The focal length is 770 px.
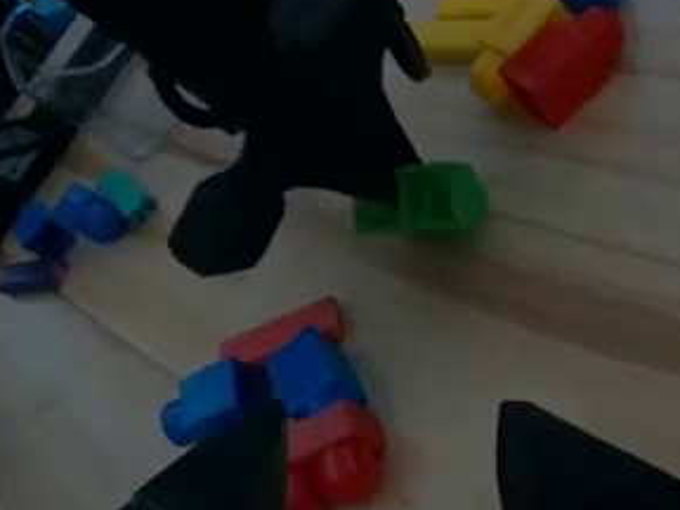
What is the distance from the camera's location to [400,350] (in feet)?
1.278

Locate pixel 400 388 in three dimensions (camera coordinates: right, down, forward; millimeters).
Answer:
(30, 66, 378)

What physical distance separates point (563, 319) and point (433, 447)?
3.27 inches

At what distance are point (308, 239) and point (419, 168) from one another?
105mm

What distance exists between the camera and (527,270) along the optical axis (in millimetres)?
374

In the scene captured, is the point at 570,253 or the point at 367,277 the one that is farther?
the point at 367,277

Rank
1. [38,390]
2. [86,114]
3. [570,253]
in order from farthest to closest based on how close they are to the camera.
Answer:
[86,114] → [38,390] → [570,253]

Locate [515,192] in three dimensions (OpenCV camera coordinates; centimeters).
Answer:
(9.1, -3.2, 40.2)

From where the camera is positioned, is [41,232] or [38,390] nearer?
[38,390]

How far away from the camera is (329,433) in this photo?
34.8 cm

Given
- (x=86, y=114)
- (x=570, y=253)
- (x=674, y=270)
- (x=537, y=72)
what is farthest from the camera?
(x=86, y=114)

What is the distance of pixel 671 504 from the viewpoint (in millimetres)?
73

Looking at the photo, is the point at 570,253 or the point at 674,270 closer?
the point at 674,270

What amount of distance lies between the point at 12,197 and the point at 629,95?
0.555 metres

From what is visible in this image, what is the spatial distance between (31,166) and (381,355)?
0.466 metres

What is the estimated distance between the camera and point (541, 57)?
1.301ft

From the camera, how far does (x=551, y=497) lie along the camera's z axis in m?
0.084

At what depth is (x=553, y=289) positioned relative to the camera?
0.360 meters

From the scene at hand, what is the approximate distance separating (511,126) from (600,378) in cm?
16.1

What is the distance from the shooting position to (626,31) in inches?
16.39

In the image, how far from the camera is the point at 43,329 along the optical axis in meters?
0.591

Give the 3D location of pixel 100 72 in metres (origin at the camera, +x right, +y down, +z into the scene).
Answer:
(-0.228, -0.174, 0.738)

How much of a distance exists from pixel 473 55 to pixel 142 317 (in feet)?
0.900
